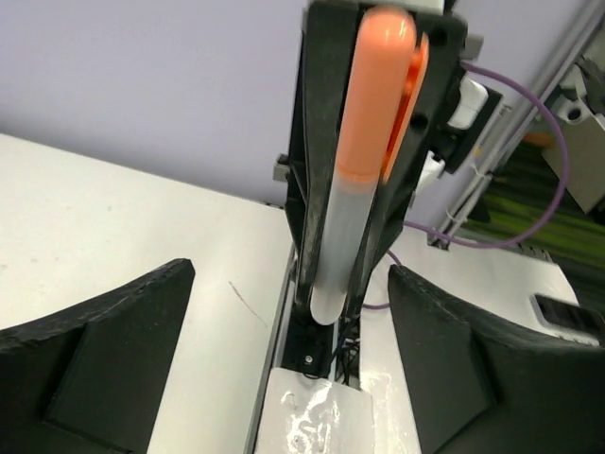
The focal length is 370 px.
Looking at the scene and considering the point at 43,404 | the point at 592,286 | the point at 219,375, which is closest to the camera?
the point at 43,404

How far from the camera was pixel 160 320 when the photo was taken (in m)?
0.119

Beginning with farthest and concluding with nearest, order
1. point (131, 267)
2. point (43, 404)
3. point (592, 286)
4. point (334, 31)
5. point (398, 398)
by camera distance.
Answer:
1. point (592, 286)
2. point (131, 267)
3. point (398, 398)
4. point (334, 31)
5. point (43, 404)

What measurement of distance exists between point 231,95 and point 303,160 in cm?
54.0

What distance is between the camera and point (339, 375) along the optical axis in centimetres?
53.3

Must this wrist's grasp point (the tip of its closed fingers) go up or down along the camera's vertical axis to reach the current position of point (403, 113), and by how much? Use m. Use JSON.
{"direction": "up", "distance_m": 0.049}

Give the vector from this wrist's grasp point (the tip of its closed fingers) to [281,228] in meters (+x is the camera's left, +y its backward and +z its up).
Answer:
(0.035, -0.571, 0.021)

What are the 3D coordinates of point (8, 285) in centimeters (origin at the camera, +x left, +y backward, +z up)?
(40.8, -50.9, -7.6)

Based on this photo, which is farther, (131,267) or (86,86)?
(86,86)

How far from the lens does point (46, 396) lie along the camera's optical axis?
0.222 ft

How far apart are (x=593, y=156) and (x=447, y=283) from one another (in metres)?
3.129

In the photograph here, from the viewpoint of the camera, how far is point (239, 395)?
0.475 m

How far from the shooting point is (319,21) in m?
0.150

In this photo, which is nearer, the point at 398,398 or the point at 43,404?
the point at 43,404

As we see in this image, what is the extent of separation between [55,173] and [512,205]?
9.651 feet

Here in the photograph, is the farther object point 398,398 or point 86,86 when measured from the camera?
point 86,86

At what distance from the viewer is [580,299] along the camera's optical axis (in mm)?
2182

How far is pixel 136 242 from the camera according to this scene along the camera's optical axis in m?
0.613

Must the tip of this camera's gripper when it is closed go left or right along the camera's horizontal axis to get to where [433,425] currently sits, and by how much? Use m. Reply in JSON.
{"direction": "right", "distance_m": 0.041}

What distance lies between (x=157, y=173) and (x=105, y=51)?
0.823 ft

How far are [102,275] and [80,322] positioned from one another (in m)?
0.534

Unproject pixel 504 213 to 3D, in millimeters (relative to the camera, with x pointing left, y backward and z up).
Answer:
(-1467, -2681, 125)

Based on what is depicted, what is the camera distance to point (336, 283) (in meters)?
0.138

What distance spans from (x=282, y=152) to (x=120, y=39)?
1.112ft

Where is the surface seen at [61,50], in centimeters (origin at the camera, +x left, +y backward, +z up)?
(42.9, -65.4, 32.1)

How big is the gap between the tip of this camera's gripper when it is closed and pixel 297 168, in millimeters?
64

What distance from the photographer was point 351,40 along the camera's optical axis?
149 mm
